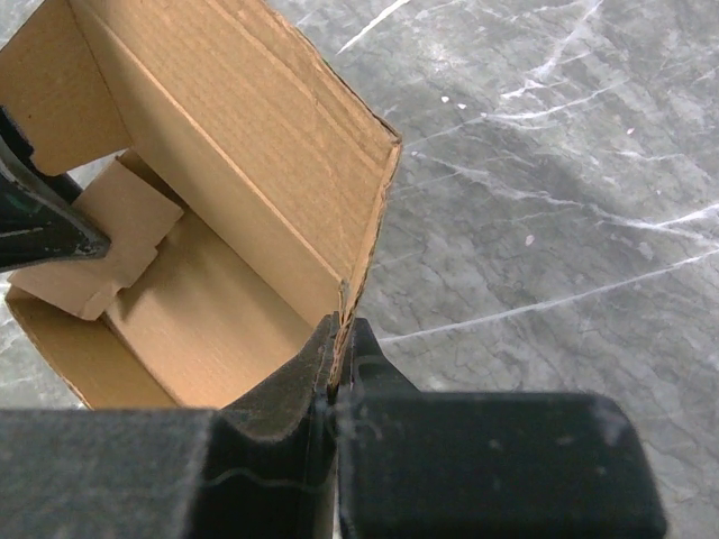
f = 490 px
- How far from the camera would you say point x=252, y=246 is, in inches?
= 9.3
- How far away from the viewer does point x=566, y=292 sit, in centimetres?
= 24.1
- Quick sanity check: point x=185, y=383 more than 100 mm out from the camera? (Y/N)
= Y
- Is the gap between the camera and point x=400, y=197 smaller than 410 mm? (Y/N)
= Y
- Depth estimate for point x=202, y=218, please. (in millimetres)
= 286
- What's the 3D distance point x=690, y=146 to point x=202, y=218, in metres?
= 0.262
